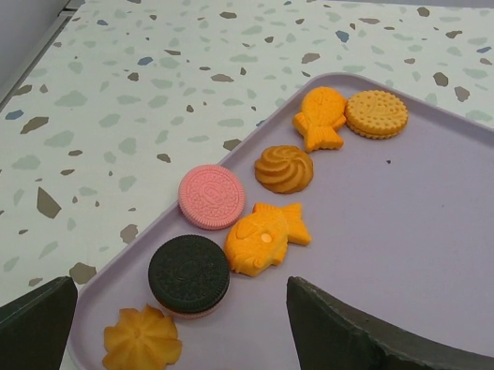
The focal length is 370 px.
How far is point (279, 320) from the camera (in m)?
0.202
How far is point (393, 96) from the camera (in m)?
0.286
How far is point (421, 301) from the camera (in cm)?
20.5
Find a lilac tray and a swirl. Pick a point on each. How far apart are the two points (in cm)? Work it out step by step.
Lilac tray: pixel (398, 208), depth ≈ 24.2 cm
Swirl: pixel (284, 168), depth ≈ 24.7 cm
Offset in the image plane ≈ 8.0 cm
Depth offset = 24.7 − 24.2 = 0.5 cm
Total distance = √(offset in the image plane² + depth offset²) = √(8.0² + 0.5²) = 8.0 cm
